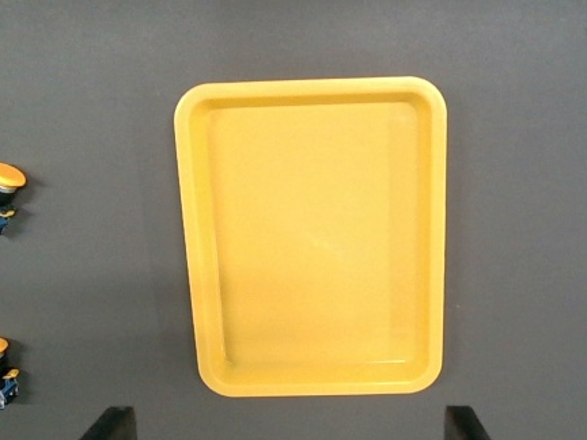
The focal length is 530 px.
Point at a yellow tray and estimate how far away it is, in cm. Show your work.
Location: (313, 179)
Edges: (309, 81), (317, 394)
Span in the image = sqrt((317 - 309)^2 + (394 - 81)^2) = 313 px
True span: about 33.3 cm
Depth = focal length * true span / span in the image = 530 * 33.3 / 313 = 56.4 cm
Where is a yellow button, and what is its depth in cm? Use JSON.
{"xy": [4, 175], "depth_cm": 53.7}
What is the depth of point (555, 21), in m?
0.51
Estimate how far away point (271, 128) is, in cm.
54.0
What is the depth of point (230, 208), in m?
0.56
